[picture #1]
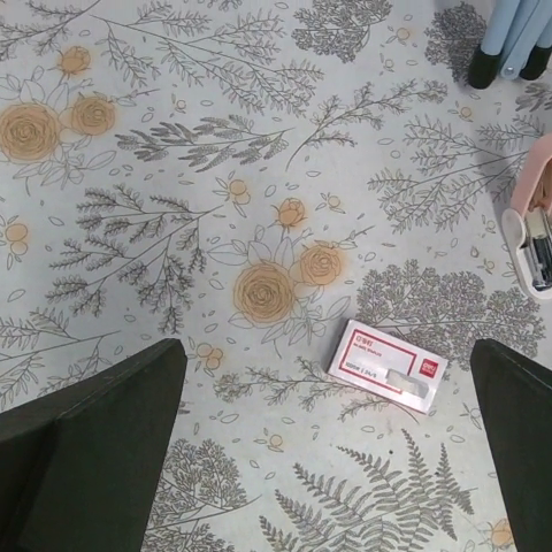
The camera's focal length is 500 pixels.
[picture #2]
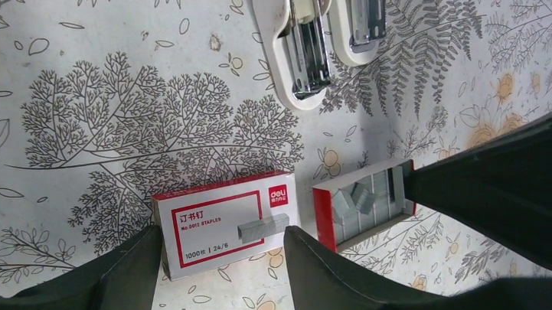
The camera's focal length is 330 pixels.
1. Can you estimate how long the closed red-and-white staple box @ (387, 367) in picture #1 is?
0.069 m
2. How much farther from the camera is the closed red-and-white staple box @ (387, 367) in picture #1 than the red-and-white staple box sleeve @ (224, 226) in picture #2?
0.157 m
